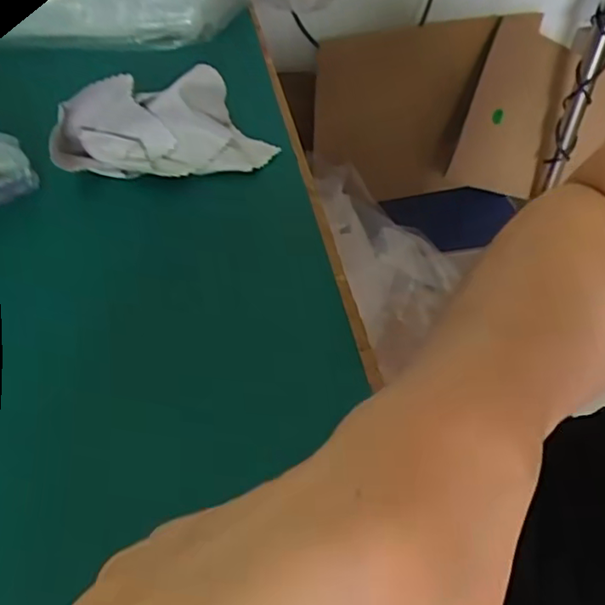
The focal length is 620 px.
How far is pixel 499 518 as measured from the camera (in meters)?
0.127

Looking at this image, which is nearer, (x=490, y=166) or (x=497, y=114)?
(x=497, y=114)

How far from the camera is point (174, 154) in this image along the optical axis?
0.328m

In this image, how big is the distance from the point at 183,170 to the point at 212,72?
0.056 metres

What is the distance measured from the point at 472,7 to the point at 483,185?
41.5cm

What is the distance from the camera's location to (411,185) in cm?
140.0

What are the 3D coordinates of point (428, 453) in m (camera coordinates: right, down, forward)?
(0.027, 0.032, 0.133)

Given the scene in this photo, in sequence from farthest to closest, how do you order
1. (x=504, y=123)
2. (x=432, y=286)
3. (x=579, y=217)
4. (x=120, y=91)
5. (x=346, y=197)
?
(x=504, y=123)
(x=346, y=197)
(x=432, y=286)
(x=120, y=91)
(x=579, y=217)

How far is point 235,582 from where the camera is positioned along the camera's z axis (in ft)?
0.367

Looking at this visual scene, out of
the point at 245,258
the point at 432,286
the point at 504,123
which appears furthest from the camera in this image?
the point at 504,123

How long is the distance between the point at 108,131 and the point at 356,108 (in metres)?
1.067

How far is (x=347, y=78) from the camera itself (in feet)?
3.977

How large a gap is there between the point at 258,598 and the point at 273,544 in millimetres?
10

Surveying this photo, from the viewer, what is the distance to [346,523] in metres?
0.118

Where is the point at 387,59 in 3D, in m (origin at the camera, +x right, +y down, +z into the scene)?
(0.167, -0.475, 1.210)

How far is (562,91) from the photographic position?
141.9 centimetres

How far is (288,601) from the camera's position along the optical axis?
10.8cm

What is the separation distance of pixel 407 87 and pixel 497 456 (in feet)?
4.196

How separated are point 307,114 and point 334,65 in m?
0.146

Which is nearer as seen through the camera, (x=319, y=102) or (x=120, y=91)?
(x=120, y=91)

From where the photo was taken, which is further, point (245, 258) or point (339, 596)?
point (245, 258)

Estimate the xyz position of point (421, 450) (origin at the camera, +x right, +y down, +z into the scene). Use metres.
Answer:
(0.025, 0.032, 0.133)

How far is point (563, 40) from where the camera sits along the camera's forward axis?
4.475 ft
